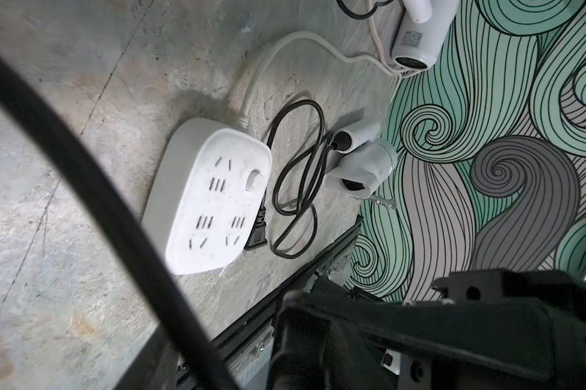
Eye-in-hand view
Operator: Operator check: the square white socket hub at [215, 165] left or right of TCP?
Robot: Left.
Operator: Along the approach direction, how far must the gripper still advance to reach the square white socket hub at [215, 165]? Report lengths in meters.
Robot: 0.117 m.
